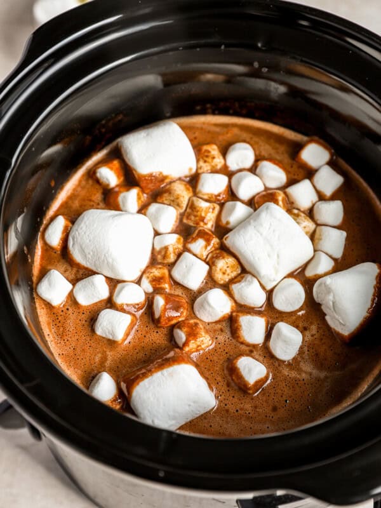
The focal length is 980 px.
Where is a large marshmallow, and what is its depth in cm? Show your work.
Pixel: (270, 244)
Edge pixels: (233, 229), (307, 261)
Size in the image = √((307 − 233)² + (261 − 229)²) = 81 px
Real size ≈ 3.5 cm
Distance = focal length × real size / size in the image = 980 × 3.5 / 81 = 42.3 cm
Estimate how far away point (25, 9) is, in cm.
54.4
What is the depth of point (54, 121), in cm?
42.9
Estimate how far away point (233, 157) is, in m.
0.465
